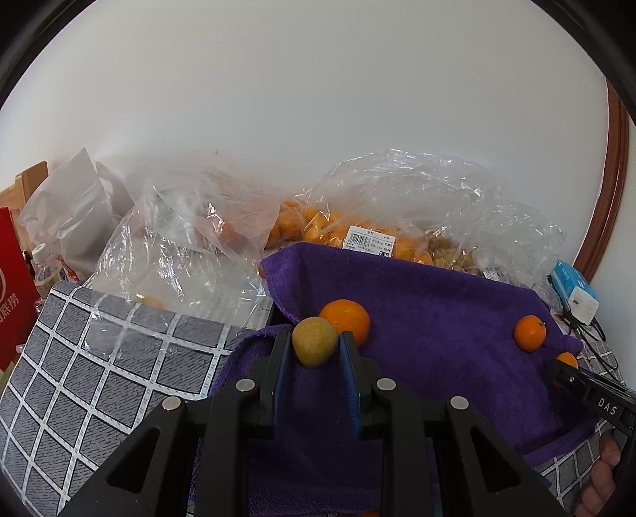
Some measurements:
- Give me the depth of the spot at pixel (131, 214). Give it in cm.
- Its depth is about 19.6 centimetres.
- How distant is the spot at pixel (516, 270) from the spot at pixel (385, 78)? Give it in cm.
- My estimate is 36.9 centimetres.
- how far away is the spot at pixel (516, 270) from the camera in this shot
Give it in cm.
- Depth: 31.1 centimetres.
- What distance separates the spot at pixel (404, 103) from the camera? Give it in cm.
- Around 27.5 centimetres.
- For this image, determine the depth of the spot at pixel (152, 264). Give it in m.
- Maybe 0.189 metres.
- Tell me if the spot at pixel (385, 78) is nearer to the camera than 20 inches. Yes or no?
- Yes.
